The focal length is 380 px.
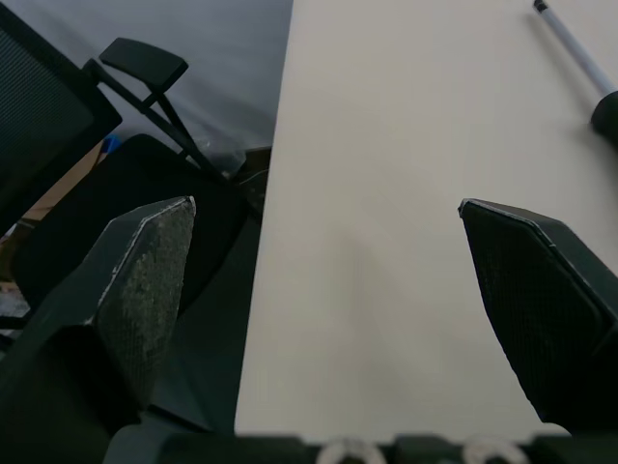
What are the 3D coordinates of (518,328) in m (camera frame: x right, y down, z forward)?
(0.041, 0.019, 0.075)

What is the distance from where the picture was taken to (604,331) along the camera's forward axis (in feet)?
0.188

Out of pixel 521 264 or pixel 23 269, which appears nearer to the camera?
pixel 521 264

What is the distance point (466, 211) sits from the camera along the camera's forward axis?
98 millimetres

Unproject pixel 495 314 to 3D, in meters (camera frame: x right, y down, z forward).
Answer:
(0.041, 0.018, 0.083)

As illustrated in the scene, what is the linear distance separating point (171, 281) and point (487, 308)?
71 millimetres

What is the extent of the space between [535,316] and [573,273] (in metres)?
0.012

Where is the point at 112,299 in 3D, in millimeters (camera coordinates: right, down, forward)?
(-30, 10, 58)

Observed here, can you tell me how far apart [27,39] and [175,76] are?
0.852 ft

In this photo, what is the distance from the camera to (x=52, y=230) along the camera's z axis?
2.722 ft

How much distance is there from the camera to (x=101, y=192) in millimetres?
834

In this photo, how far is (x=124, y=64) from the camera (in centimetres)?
72.2

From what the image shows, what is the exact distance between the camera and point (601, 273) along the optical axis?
0.062m

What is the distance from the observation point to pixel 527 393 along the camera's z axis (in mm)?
72

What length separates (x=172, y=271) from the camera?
0.270 feet

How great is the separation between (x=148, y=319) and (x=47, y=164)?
870 mm

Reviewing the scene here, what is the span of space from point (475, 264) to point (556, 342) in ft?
0.103

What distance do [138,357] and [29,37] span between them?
2.721ft

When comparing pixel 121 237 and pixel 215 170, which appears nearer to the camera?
pixel 121 237

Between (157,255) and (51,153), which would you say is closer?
(157,255)

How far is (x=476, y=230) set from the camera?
0.303 ft
